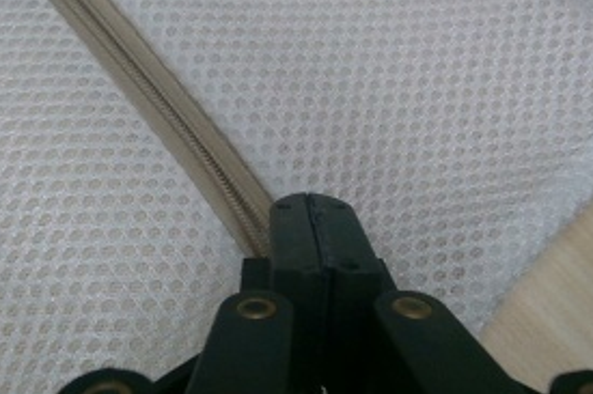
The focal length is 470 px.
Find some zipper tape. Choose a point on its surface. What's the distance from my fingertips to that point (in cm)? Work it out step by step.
Where the fingertips would meet: pixel (303, 233), depth ≈ 11.2 cm
Zipper tape: pixel (143, 82), depth ≈ 12.4 cm
Ahead = object depth - fingertip depth = 12.4 - 11.2 = 1.2 cm
Right of the fingertips ≈ -4.1 cm
Down from the fingertips ≈ -3.9 cm
Distance = sqrt(ahead^2 + right^2 + down^2) = sqrt(1.2^2 + (-4.1)^2 + (-3.9)^2) = 5.8 cm
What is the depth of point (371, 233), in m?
0.11
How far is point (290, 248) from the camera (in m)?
0.08
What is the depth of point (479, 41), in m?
0.13
